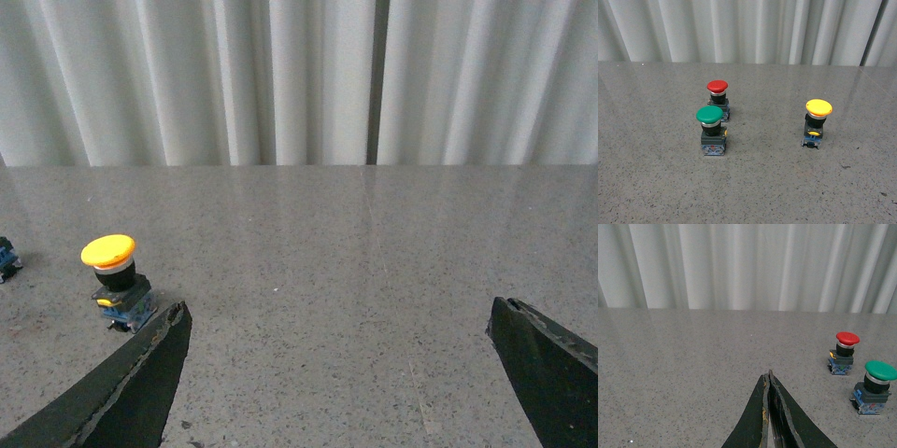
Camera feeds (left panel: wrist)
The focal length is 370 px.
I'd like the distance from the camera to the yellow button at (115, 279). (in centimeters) 29.0 cm
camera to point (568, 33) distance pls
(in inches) 22.3 in
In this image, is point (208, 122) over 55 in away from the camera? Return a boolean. False
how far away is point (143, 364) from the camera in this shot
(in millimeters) 74 mm
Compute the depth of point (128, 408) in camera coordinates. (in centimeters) 7.0 cm
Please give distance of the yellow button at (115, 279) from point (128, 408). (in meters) 0.246 m
